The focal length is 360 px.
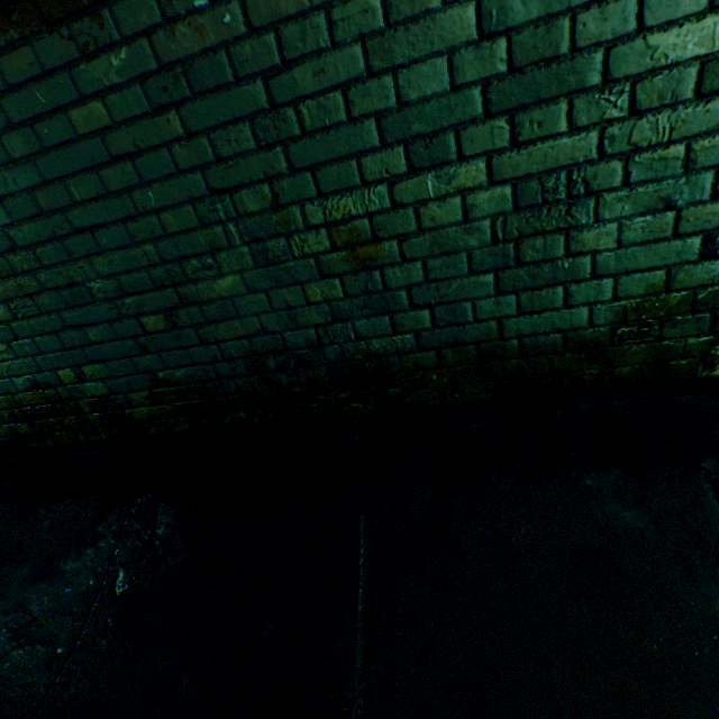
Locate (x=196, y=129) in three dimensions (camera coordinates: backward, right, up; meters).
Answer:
(-1.19, -0.54, 0.76)

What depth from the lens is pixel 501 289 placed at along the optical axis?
1.30 metres

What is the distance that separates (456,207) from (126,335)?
152 centimetres

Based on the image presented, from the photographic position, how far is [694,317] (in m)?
1.25

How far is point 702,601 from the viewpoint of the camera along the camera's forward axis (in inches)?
43.7

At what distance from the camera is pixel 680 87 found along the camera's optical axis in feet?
3.20

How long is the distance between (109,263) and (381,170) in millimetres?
1167

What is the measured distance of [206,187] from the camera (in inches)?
50.4

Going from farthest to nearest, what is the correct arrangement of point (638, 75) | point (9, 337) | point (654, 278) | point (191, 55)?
1. point (9, 337)
2. point (654, 278)
3. point (191, 55)
4. point (638, 75)

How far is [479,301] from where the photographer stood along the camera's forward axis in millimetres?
1338

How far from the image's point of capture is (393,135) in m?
1.12

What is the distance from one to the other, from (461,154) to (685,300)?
92 cm

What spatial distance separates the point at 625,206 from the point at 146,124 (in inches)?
62.2

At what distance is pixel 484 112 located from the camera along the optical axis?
3.49 feet

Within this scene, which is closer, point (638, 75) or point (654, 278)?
point (638, 75)

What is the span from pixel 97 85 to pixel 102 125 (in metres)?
0.11

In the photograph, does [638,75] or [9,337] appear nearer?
[638,75]

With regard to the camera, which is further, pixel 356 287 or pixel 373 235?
pixel 356 287

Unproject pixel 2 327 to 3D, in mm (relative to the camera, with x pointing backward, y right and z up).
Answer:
(-1733, -1720, 154)

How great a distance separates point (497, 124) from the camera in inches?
42.2

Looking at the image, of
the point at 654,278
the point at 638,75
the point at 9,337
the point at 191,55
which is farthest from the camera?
the point at 9,337

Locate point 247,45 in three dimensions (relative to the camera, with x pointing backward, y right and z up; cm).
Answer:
(-106, -33, 93)

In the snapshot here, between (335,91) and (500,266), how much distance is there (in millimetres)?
769
